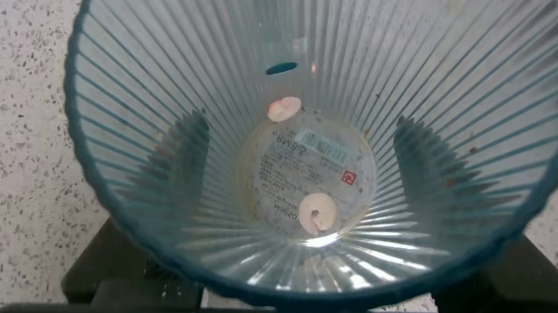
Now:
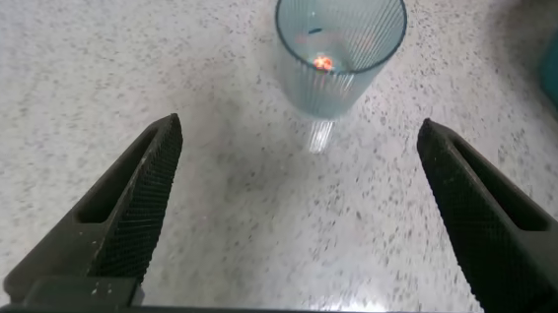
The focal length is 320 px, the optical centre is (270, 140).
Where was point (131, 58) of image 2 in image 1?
[6, 59]
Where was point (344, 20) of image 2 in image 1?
[331, 36]
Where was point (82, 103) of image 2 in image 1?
out of view
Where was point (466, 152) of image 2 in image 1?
on the gripper
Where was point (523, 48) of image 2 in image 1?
out of view
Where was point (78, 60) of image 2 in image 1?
out of view
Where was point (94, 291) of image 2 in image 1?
on the gripper
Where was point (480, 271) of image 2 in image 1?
on the gripper
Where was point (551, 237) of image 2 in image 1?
on the gripper
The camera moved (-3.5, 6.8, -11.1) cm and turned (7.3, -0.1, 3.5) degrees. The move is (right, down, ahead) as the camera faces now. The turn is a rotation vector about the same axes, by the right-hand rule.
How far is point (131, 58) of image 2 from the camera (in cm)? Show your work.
In image 1: (6, 59)
Lens distortion: small
Without the rotation = (6, 59) rotated by (-7.3, 0.1, -3.5) degrees = (9, 117)
Shift in x = 9 - 131 = -122 px
Pixels from centre = 9 - 270 = -261 px
Depth = (focal length * move right - pixels from centre * move ahead) / shift = (320 * (-3.5) - (-261) * (-11.1)) / (-122) = (-1120 - 2897.1) / (-122) = -4017.1 / (-122) = 32.9 cm
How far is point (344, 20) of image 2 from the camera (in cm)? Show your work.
In image 1: (331, 36)
Lens distortion: small
Without the rotation = (331, 36) rotated by (-7.3, 0.1, -3.5) degrees = (325, 76)
Shift in y = 76 - 20 = 56 px
Pixels from centre = 76 - 140 = -64 px
Depth = (focal length * move down - pixels from centre * move ahead) / shift = (320 * 6.8 - (-64) * (-11.1)) / 56 = (2176 - 710.4) / 56 = 1465.6 / 56 = 26.2 cm
